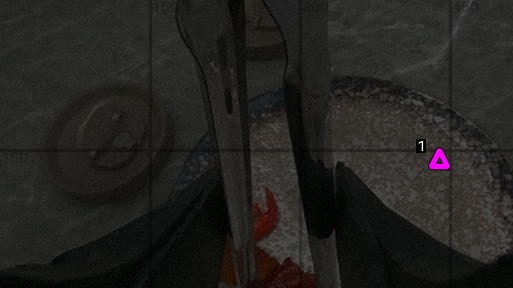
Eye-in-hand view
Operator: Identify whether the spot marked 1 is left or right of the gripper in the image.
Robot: right
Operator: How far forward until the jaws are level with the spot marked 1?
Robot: 5.2 in
